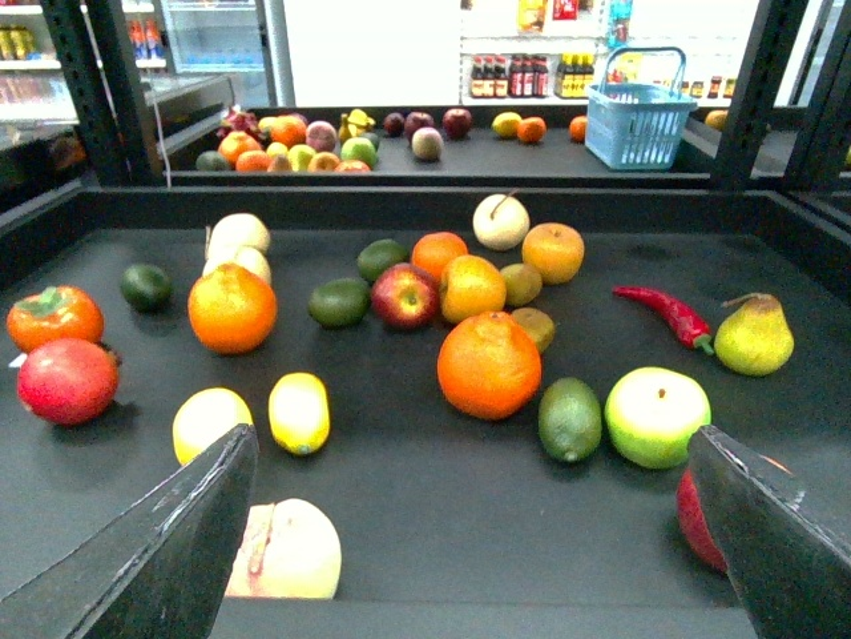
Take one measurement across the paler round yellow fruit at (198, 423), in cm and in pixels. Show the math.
Actual size: about 6.6 cm
Opposite edges: (173, 439), (241, 398)
Size in pixels = sqrt((241 - 173)^2 + (439 - 398)^2) = 79 px
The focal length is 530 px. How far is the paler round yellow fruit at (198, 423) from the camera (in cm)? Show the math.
Depth = focal length * actual size / size in pixels = 530 * 6.6 / 79 = 44.3 cm
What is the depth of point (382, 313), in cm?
67.1
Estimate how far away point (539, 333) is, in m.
0.616
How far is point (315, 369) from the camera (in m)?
0.616
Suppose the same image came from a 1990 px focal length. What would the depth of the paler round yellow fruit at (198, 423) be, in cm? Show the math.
Depth = focal length * actual size / size in pixels = 1990 * 6.6 / 79 = 166.3 cm
